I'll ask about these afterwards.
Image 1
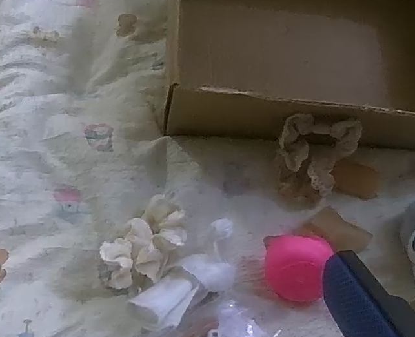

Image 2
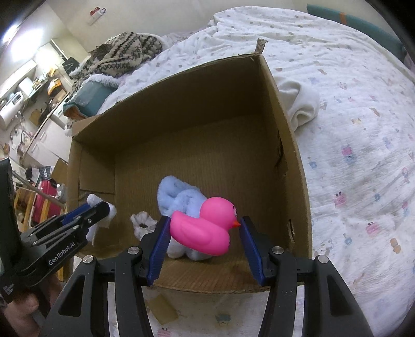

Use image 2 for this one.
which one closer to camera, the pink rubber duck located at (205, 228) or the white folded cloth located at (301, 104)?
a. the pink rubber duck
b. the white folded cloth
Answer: a. the pink rubber duck
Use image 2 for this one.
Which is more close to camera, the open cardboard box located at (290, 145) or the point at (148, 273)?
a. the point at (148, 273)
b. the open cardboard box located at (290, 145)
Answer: a. the point at (148, 273)
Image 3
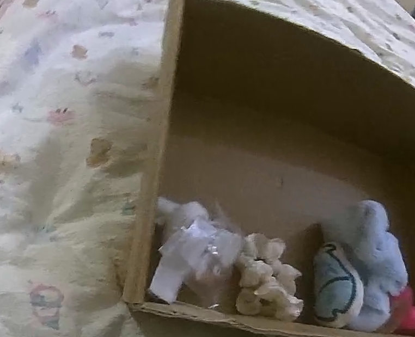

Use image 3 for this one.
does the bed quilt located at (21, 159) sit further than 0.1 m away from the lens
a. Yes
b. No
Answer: a. Yes
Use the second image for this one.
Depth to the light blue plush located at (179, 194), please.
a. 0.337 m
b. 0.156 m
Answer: b. 0.156 m
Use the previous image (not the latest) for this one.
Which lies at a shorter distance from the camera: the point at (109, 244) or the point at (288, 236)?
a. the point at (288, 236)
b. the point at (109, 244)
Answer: a. the point at (288, 236)
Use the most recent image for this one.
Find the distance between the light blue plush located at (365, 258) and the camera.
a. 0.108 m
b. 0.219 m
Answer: b. 0.219 m
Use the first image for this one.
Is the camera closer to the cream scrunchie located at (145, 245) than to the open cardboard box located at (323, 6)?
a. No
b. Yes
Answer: b. Yes
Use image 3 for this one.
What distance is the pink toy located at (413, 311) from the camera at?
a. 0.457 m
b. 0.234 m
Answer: b. 0.234 m
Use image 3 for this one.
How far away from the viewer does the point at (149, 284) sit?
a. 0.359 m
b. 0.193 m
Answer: b. 0.193 m
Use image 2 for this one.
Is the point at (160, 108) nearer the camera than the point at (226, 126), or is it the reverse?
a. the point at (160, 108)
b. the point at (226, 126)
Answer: a. the point at (160, 108)
